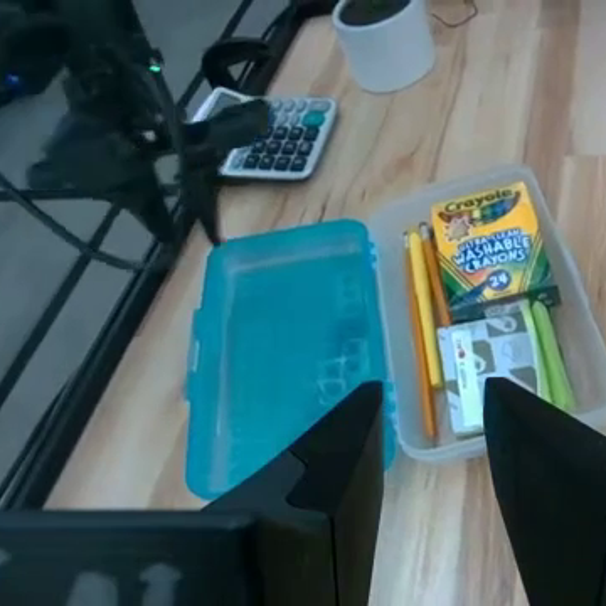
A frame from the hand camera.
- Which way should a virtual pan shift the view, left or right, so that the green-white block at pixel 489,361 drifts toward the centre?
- Right
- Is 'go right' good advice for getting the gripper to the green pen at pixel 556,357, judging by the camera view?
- Yes
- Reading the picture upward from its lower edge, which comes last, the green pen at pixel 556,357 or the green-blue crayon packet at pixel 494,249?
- The green-blue crayon packet
